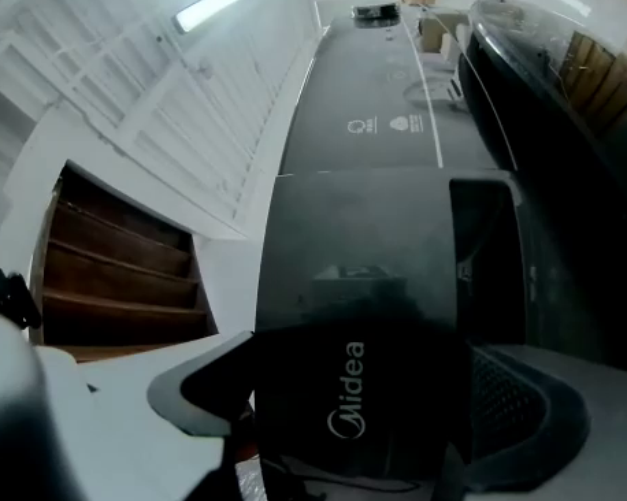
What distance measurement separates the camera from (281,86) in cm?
330.9

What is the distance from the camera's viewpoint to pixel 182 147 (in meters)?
1.80

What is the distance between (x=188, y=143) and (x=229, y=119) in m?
0.78

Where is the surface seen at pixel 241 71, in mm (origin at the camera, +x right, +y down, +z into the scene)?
(-1095, -2404, 2303)

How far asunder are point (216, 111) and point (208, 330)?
230.2 cm

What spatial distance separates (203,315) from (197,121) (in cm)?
189.3

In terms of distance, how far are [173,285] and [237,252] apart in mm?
579

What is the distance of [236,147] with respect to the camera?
2.56 m

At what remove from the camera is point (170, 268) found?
1.60 metres

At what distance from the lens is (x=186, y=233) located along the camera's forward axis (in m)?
1.90

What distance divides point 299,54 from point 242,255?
449.2 cm

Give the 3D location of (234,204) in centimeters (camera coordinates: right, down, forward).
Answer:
(-103.8, -58.7, 267.5)

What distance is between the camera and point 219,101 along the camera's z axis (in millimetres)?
2113

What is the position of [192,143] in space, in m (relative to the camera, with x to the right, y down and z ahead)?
(-1.274, -1.064, 1.895)

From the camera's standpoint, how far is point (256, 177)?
2.84 metres

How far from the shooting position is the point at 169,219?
157.5cm

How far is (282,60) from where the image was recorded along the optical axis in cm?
314.6
